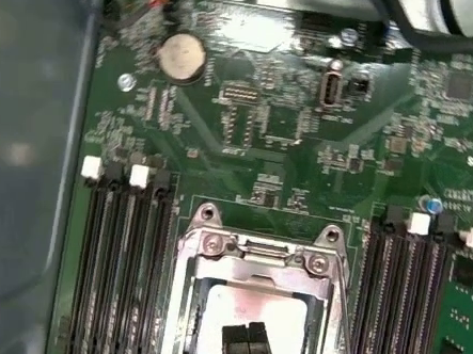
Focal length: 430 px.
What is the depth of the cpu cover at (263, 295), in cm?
19.1
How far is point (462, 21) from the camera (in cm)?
19.7
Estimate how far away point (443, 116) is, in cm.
18.5
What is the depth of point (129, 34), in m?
0.193
